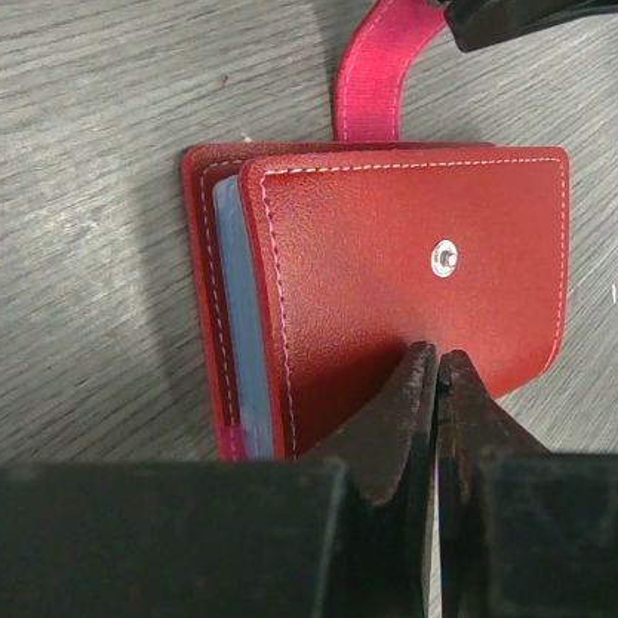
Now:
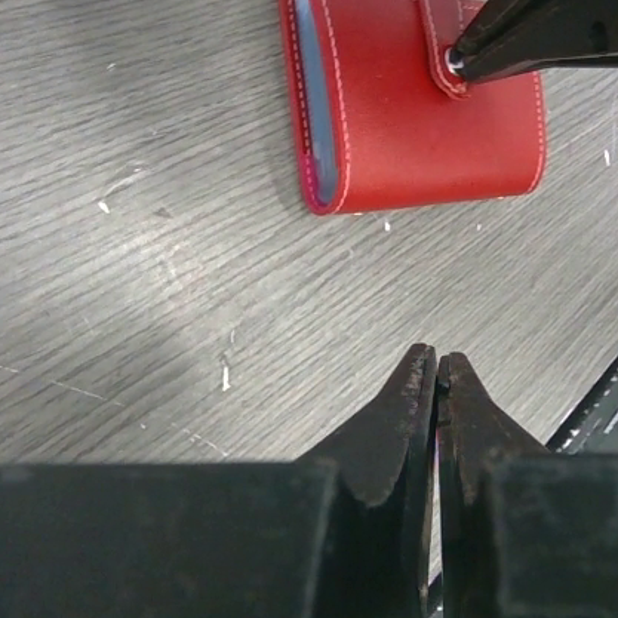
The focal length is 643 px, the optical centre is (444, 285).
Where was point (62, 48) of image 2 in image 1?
out of view
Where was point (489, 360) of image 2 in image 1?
hidden
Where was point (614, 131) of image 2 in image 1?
out of view
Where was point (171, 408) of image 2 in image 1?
out of view
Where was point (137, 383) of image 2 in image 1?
out of view
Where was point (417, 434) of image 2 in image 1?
on the gripper
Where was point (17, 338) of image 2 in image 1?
out of view
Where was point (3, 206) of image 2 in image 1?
out of view
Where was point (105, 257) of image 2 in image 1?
out of view
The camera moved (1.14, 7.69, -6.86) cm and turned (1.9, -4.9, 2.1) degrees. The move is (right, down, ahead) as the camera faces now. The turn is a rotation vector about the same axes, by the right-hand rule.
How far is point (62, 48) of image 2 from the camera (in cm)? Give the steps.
In image 1: out of view, so can't triangulate
Estimated depth ≈ 15.7 cm
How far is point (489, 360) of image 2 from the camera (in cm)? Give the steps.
In image 1: hidden, so can't triangulate
Estimated depth ≈ 27.0 cm
